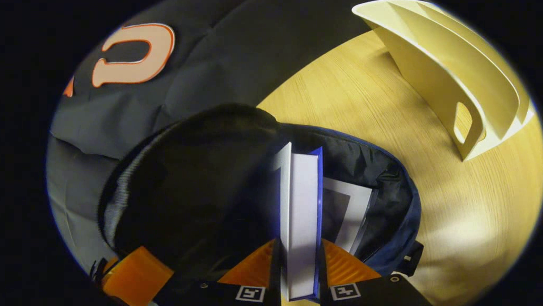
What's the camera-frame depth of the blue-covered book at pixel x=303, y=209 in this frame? about 12.9 cm
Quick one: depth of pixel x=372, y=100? about 27.5 cm
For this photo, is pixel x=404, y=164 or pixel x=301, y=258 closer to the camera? pixel x=301, y=258
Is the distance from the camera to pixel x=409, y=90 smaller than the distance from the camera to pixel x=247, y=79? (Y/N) Y
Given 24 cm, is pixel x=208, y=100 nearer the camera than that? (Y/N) N
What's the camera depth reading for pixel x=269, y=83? about 49.3 cm
